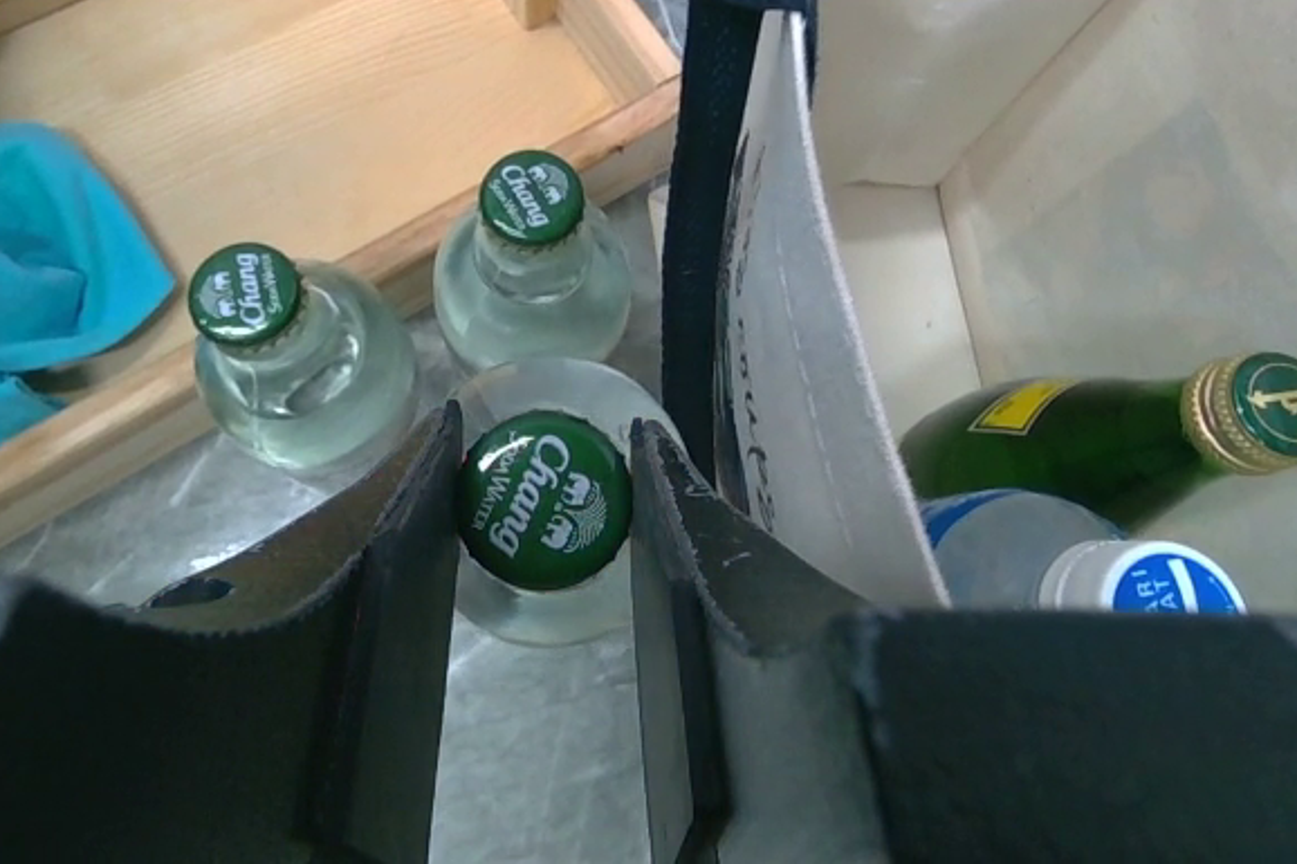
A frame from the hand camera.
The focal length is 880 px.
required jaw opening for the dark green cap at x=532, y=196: 1 in
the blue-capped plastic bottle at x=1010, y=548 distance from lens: 8 in
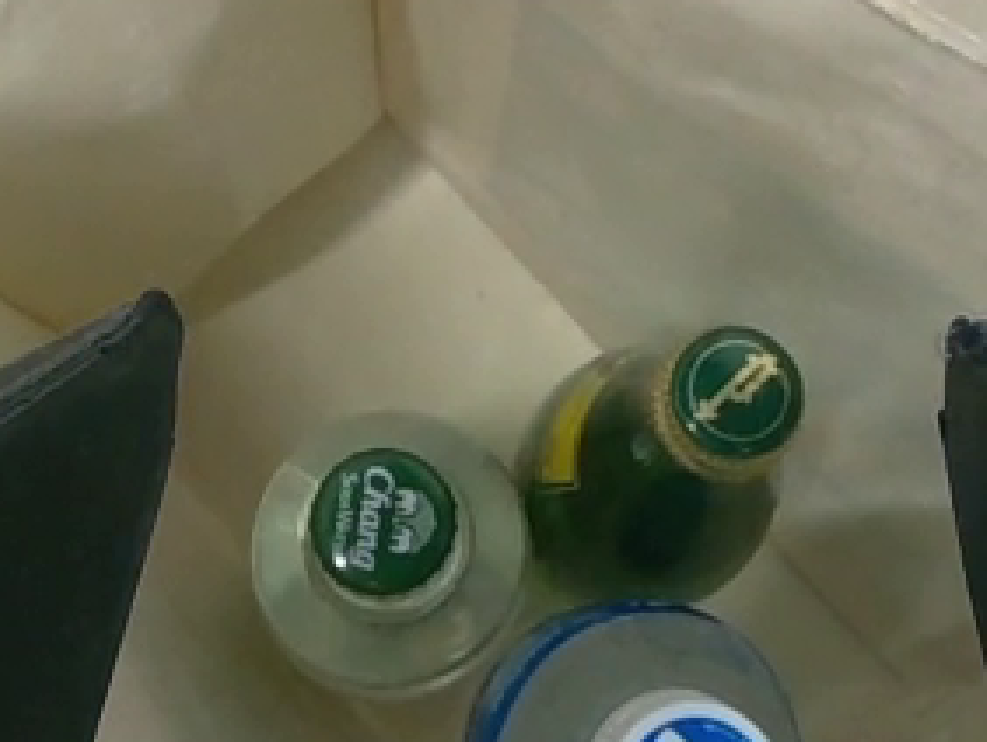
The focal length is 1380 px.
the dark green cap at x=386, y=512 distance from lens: 10 in
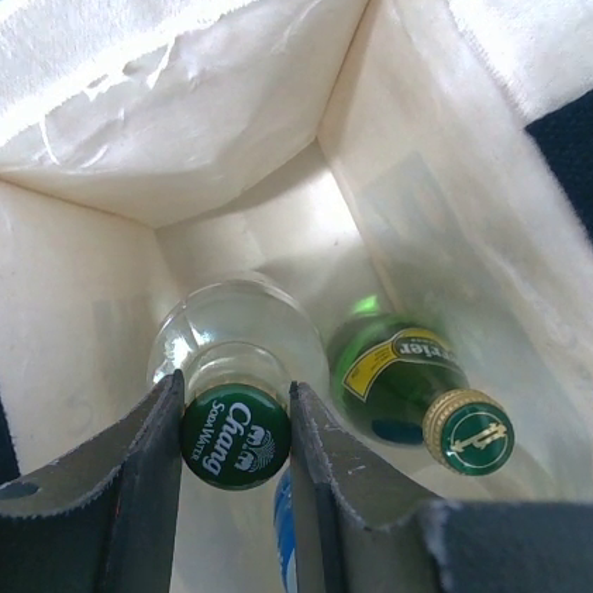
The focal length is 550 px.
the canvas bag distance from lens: 8 in
